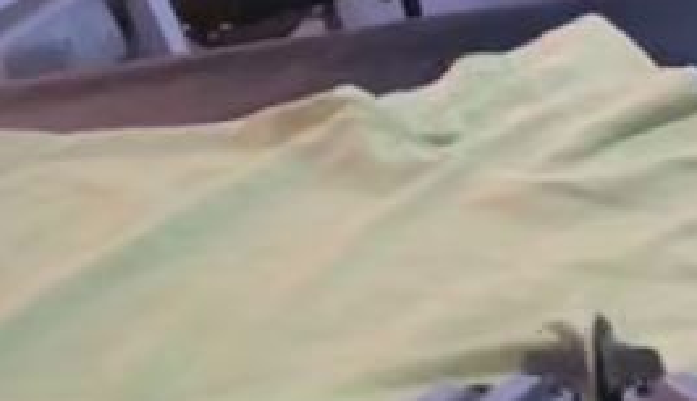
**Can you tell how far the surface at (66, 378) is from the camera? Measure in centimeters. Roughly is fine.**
Estimated at 37 centimeters.

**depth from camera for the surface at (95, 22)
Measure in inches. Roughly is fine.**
The depth is 118 inches.

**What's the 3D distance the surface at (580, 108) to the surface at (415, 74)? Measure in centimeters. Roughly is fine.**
Straight line: 12 centimeters.

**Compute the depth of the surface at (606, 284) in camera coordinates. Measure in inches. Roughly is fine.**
Close to 12 inches.

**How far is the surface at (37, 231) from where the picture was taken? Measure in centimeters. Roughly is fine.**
Close to 48 centimeters.

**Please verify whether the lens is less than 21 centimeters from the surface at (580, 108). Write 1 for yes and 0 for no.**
0

